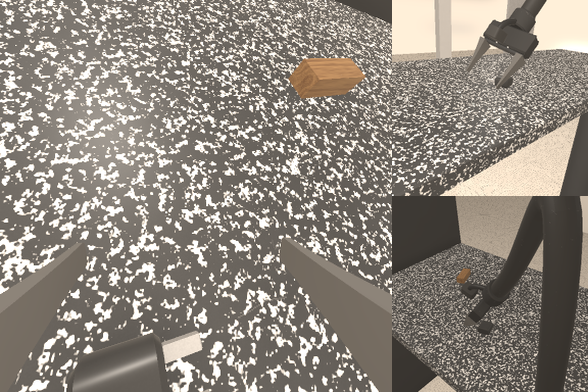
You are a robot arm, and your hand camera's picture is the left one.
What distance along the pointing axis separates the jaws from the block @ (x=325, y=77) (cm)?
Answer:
11.8 centimetres
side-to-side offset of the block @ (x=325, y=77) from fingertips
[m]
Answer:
right: 0.136 metres
